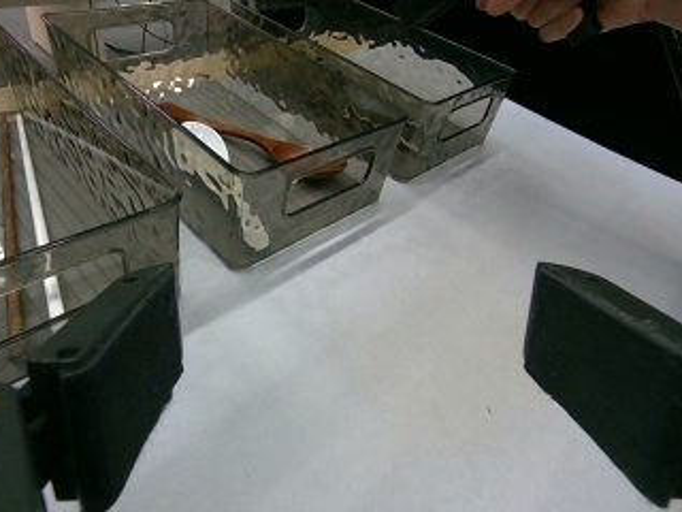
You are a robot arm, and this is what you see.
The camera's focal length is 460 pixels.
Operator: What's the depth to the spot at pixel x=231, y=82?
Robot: 47.1 centimeters
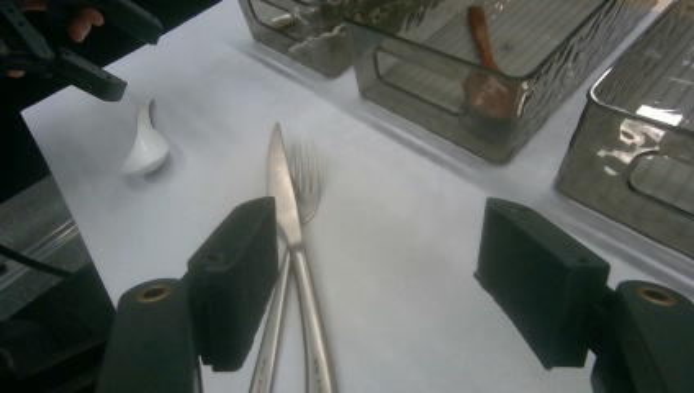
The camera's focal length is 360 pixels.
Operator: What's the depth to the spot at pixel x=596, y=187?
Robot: 20.9 centimeters
